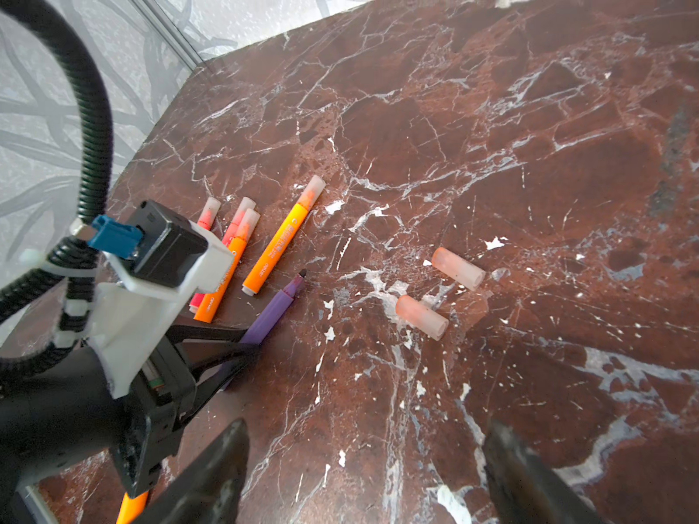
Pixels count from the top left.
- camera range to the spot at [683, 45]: 21.4 cm.
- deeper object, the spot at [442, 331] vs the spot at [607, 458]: The spot at [442, 331].
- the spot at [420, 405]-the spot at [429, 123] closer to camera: The spot at [420, 405].
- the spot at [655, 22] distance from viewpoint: 23.2 cm.
